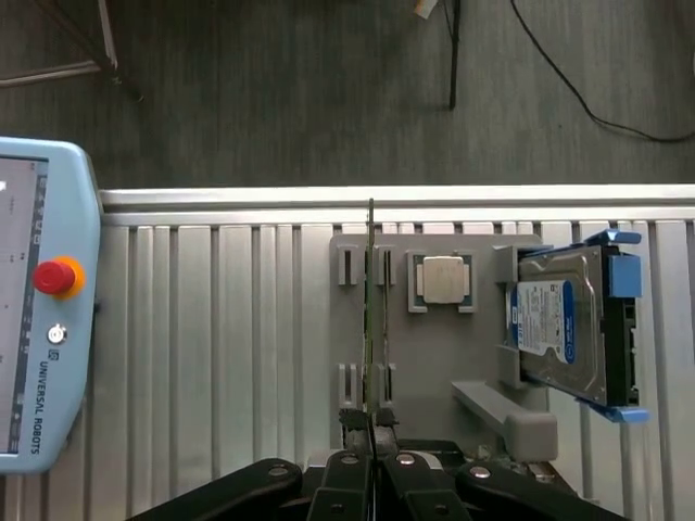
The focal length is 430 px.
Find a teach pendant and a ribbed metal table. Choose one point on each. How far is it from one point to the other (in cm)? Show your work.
Teach pendant: at (38, 326), depth ≈ 37.5 cm
Ribbed metal table: at (217, 326), depth ≈ 41.1 cm
Difference in the image plane ≈ 14.9 cm
Depth difference = 41.1 - 37.5 = 3.6 cm
Straight-line distance = √(difference in the image plane² + depth difference²) = √(14.9² + 3.6²) = 15.3 cm
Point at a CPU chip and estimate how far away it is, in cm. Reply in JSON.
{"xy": [440, 281], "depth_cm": 39.8}
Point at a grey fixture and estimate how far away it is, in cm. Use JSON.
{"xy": [436, 358], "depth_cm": 40.7}
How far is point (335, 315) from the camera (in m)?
0.408
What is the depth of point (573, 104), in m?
1.327
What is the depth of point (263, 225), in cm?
42.0
